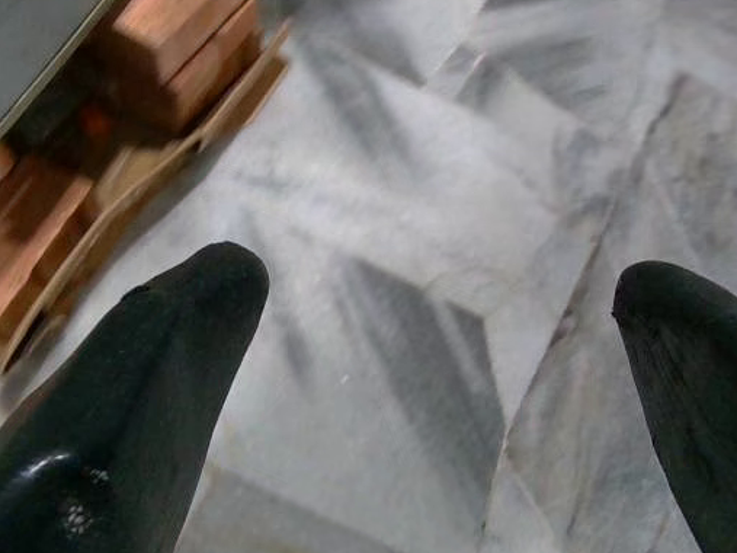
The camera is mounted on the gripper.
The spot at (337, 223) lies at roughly 835 mm from the camera.
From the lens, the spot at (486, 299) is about 836 mm away.
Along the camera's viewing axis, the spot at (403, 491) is 726 mm out.
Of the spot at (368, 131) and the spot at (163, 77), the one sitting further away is the spot at (368, 131).
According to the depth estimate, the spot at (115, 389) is 61 mm from the camera.
